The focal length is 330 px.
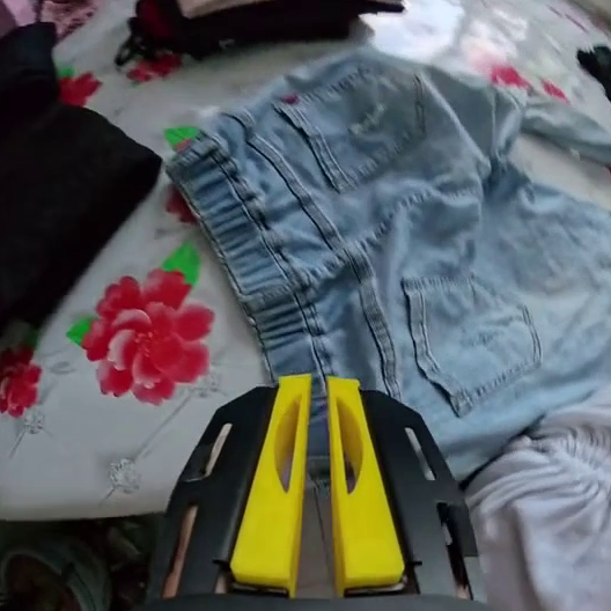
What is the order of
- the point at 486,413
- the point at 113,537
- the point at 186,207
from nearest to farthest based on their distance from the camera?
the point at 486,413
the point at 186,207
the point at 113,537

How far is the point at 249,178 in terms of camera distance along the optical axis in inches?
12.87

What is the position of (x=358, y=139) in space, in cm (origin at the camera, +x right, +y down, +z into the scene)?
(6.1, -20.6, 37.8)

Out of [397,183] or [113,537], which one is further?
[113,537]

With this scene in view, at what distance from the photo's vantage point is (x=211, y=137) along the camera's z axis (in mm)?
319

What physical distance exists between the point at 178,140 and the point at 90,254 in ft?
0.56

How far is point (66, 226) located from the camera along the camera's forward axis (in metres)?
0.29

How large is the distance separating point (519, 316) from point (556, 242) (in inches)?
6.52

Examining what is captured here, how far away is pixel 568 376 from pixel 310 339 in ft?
1.04

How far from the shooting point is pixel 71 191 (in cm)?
29.3

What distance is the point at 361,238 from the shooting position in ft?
1.16

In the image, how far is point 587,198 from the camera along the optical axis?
437 millimetres

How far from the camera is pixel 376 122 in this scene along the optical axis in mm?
385

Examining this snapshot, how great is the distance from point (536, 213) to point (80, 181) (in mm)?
576

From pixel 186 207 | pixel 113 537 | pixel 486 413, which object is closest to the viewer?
pixel 486 413

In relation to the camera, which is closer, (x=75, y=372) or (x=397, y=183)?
(x=75, y=372)

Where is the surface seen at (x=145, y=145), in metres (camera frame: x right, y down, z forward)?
(-0.198, -0.208, 0.365)

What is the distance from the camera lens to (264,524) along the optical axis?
0.06 m

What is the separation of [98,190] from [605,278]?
697 millimetres

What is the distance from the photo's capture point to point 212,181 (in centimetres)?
32.3

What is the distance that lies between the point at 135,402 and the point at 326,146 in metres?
0.34

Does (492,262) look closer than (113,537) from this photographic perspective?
Yes

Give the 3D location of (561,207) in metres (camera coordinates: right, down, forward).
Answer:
(0.395, -0.178, 0.415)
